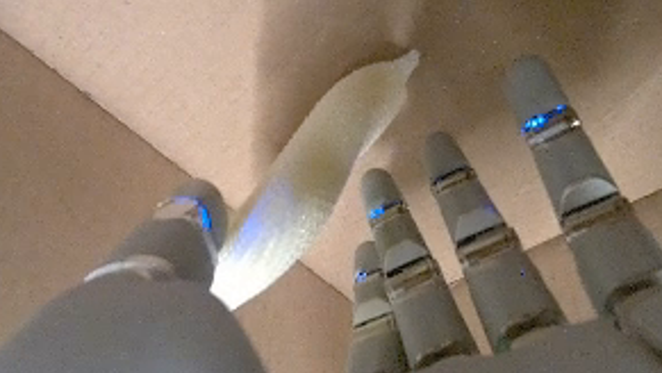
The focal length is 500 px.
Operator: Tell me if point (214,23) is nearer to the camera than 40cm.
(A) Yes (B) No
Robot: (A) Yes
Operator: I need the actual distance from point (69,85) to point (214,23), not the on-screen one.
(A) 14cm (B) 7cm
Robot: (B) 7cm
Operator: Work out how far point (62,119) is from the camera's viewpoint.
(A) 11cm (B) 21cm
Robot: (B) 21cm
